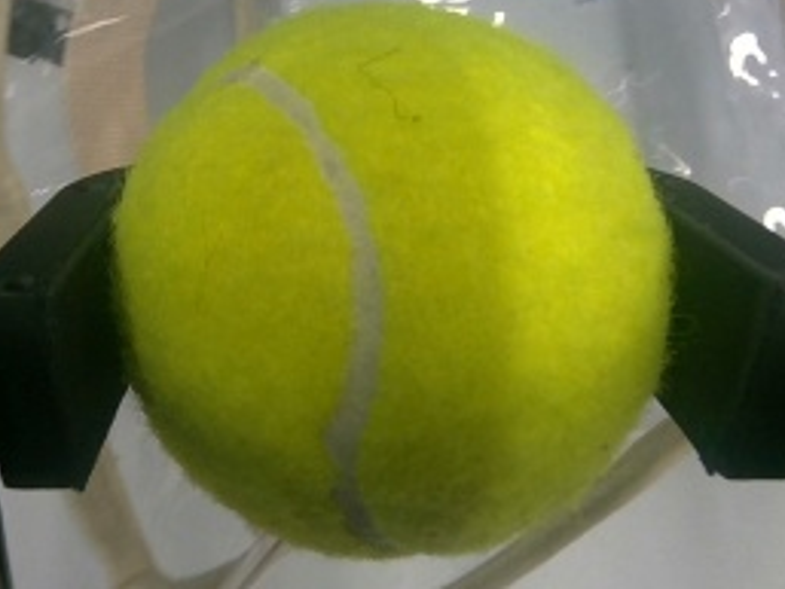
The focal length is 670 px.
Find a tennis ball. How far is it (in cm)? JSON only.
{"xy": [392, 233], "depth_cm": 6.6}
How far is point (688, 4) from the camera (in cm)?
29.6
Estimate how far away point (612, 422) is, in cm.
7.3
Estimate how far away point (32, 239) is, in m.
0.08
